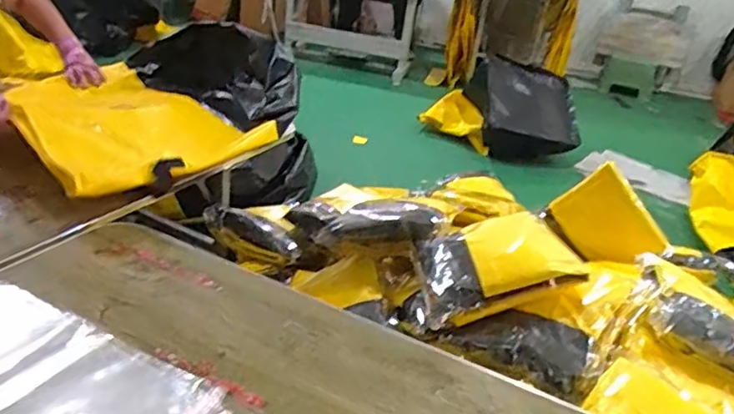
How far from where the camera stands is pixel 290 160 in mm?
2186

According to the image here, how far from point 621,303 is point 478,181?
1359mm

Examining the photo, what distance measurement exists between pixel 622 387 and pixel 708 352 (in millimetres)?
248

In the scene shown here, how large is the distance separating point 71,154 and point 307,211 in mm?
578

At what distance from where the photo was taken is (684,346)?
1.108 m

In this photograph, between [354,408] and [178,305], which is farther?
[178,305]

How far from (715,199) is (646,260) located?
4.061 ft

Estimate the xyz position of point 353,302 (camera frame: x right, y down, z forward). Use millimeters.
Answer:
(-28, 196, 1244)

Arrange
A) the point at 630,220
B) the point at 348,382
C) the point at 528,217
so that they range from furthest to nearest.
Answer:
the point at 630,220 → the point at 528,217 → the point at 348,382

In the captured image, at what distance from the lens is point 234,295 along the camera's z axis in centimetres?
95.4

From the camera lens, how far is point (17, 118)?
120.4 cm

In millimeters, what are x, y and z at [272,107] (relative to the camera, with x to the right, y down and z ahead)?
(-231, -244, 1482)

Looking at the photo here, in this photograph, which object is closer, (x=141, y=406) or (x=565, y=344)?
(x=141, y=406)

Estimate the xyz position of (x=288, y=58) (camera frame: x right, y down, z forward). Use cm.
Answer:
(-20.9, -39.2, 160.6)

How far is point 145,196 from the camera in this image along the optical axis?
3.786ft

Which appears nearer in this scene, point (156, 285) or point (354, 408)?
point (354, 408)

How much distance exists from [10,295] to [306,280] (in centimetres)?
63.8

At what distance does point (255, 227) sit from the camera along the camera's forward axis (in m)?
1.544

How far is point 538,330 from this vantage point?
1047mm

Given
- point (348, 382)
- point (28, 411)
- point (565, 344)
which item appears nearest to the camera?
point (28, 411)

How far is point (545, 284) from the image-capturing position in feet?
3.450

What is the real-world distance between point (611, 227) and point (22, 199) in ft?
4.440

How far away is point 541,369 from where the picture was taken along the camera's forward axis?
39.64 inches
